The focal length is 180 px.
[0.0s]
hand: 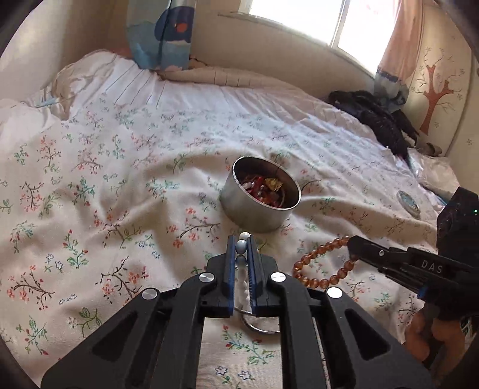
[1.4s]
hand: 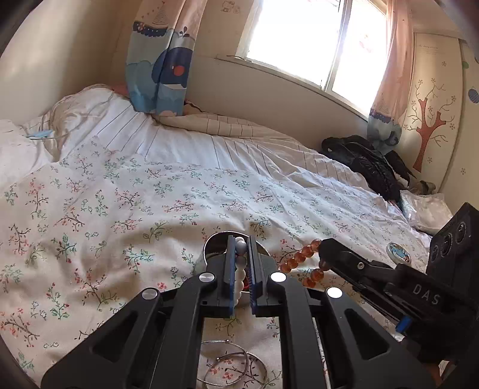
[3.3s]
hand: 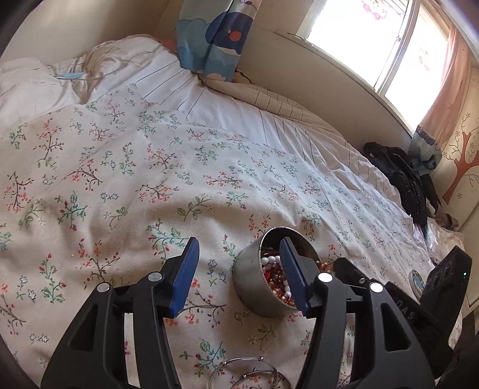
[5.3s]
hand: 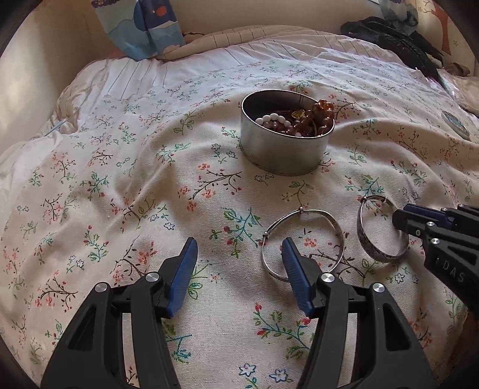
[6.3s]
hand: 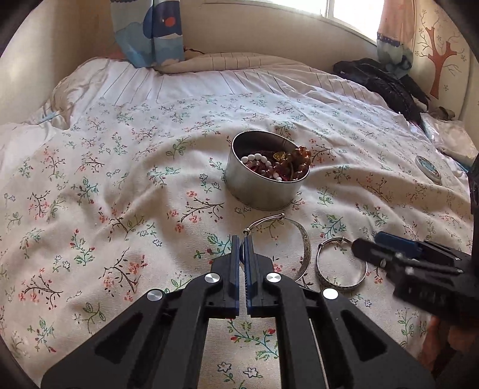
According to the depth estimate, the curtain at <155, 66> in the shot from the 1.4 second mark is 63 centimetres from the camera.
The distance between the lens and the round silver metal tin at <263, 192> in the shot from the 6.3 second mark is 20 centimetres.
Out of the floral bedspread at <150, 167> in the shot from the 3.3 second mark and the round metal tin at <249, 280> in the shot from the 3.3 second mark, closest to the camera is the round metal tin.
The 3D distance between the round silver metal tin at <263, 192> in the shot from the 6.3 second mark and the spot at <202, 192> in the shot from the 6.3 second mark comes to 7 centimetres.
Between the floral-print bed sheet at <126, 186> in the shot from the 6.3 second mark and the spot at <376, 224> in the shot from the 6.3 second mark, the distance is 34 centimetres.
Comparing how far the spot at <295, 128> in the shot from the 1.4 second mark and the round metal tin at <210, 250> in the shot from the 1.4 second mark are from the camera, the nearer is the round metal tin at <210, 250> in the shot from the 1.4 second mark.
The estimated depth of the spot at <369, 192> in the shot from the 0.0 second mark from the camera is 34 centimetres.
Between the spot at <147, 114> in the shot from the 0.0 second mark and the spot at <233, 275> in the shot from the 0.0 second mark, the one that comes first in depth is the spot at <233, 275> in the shot from the 0.0 second mark.
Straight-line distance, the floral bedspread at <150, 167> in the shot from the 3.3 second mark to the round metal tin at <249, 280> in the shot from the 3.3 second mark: 22 centimetres.
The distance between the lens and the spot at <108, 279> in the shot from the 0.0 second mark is 12 centimetres.
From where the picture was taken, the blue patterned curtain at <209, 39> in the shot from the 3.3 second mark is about 57 centimetres away.
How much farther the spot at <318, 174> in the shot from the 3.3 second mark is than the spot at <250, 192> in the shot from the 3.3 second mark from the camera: 23 centimetres.
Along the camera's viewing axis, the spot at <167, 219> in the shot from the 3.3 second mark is 19 centimetres out.
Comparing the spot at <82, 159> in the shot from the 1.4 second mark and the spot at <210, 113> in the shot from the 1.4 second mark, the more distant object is the spot at <210, 113> in the shot from the 1.4 second mark.
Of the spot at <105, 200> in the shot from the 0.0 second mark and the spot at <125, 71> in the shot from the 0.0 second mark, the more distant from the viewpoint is the spot at <125, 71> in the shot from the 0.0 second mark.
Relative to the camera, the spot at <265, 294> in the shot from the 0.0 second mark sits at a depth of 7 centimetres.
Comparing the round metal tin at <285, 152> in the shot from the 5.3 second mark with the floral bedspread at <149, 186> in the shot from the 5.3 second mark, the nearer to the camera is the round metal tin.
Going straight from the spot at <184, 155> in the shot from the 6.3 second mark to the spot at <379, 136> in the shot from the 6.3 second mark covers 45 centimetres.
